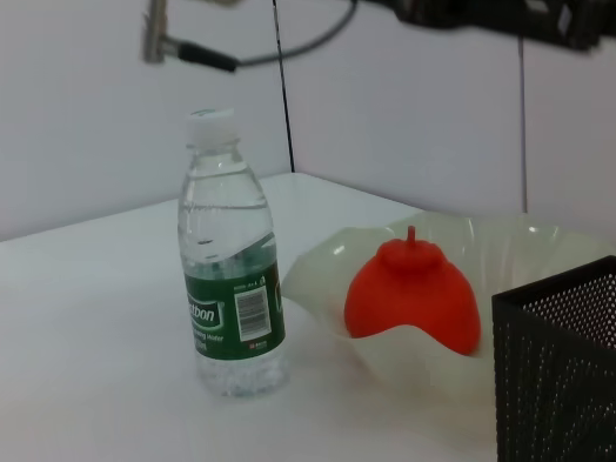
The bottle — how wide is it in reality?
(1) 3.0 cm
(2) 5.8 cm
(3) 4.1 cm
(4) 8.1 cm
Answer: (2) 5.8 cm
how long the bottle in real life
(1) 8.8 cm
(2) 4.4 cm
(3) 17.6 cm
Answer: (3) 17.6 cm
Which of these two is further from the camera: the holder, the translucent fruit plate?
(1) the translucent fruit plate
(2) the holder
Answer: (1) the translucent fruit plate
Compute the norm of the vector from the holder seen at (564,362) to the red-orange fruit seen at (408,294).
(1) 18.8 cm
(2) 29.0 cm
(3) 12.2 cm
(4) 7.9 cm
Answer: (1) 18.8 cm
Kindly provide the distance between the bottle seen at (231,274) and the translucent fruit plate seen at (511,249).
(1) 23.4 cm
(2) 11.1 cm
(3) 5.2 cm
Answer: (1) 23.4 cm
